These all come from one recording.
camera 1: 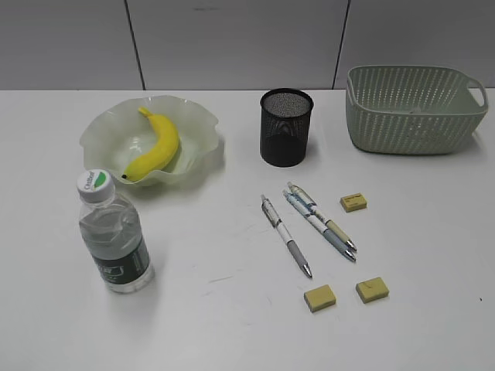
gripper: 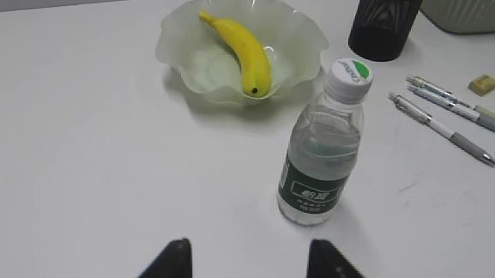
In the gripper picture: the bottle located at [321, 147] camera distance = 32.9 centimetres
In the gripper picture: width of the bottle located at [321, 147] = 5.5 centimetres
